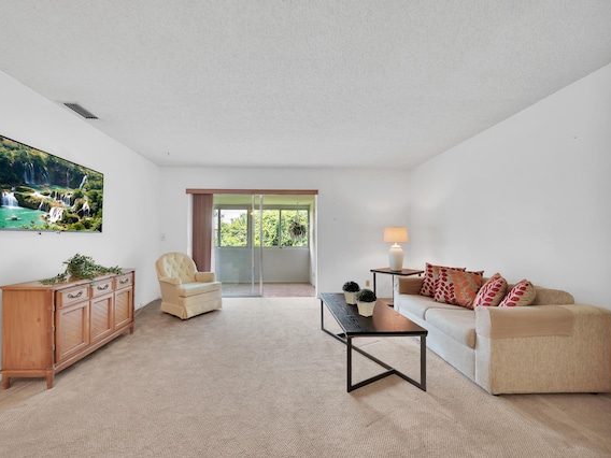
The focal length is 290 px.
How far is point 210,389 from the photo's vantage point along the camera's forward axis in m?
2.23

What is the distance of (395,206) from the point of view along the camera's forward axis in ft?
19.0

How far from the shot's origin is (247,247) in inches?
224

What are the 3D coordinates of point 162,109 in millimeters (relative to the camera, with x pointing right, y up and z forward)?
(-1481, 1238, 2936)

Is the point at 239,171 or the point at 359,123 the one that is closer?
the point at 359,123

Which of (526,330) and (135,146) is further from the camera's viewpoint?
(135,146)

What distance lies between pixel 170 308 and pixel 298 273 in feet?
9.69

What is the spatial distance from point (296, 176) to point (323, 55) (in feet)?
11.5

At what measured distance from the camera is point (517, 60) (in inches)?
89.3

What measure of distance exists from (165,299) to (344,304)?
274 centimetres

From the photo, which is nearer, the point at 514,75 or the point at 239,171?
the point at 514,75

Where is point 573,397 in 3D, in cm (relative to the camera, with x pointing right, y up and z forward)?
(198, -125, 228)

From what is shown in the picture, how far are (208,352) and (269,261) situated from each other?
10.8ft

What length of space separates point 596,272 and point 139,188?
5.50m

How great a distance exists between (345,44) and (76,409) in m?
3.10

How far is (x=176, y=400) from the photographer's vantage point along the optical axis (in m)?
2.07

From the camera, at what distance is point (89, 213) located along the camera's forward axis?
324cm

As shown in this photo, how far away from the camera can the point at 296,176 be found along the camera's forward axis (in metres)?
5.60

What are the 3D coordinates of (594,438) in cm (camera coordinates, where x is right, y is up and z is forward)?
(169, -123, 182)

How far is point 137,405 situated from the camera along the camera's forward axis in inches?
78.3

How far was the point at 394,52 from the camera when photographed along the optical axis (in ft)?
6.91

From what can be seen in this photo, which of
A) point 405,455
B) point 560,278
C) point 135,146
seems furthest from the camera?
point 135,146

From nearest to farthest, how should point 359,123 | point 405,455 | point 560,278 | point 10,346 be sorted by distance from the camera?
point 405,455 → point 10,346 → point 560,278 → point 359,123
